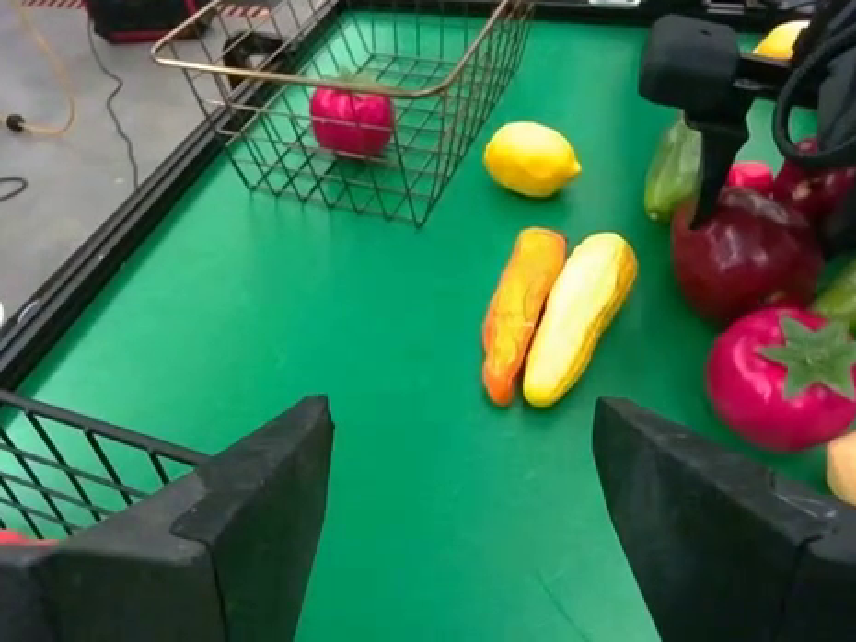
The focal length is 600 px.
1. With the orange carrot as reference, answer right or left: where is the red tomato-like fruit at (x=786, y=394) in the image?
Right.
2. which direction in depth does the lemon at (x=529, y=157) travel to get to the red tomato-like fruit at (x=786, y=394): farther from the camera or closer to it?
Closer.
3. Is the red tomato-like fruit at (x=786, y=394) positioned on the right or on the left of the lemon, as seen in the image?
Right.
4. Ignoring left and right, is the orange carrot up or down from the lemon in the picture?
Down.
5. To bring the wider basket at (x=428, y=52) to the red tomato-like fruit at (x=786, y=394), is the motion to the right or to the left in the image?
Right.
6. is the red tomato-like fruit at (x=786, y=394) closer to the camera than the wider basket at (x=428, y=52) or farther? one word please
Closer.
